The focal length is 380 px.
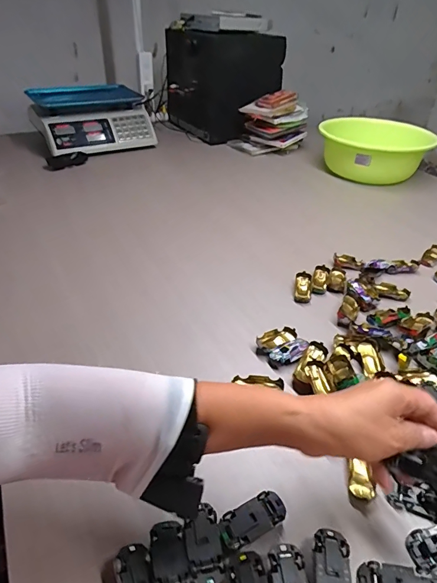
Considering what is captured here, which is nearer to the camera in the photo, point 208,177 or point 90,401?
point 90,401

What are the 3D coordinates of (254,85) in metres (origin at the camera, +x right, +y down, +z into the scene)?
(0.115, -0.662, 1.232)

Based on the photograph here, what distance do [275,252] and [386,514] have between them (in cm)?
120.0

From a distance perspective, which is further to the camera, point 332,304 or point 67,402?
point 332,304

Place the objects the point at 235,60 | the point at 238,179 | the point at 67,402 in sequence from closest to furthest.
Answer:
the point at 67,402 < the point at 235,60 < the point at 238,179

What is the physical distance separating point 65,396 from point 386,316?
48.1cm

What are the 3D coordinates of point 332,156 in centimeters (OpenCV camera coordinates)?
(32.2, -38.1, 108.6)

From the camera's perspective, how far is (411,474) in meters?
0.33

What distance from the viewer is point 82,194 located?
1.15m

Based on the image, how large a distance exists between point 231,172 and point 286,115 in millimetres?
279

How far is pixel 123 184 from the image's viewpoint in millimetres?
1238

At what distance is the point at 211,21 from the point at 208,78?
150 mm

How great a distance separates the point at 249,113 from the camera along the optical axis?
1.22m

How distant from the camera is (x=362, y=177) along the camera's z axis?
106.4cm

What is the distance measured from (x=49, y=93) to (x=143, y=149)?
0.36m

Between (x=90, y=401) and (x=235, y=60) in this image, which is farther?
(x=235, y=60)

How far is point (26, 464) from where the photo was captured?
11.24 inches

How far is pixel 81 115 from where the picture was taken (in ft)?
4.03

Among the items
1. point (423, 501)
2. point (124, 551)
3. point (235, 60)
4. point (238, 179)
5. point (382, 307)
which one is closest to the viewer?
point (124, 551)

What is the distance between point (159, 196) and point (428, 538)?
1170 mm

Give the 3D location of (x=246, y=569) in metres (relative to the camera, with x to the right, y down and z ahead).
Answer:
(0.023, 0.232, 0.319)

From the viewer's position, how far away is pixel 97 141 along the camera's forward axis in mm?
1189

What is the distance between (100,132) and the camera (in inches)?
46.42
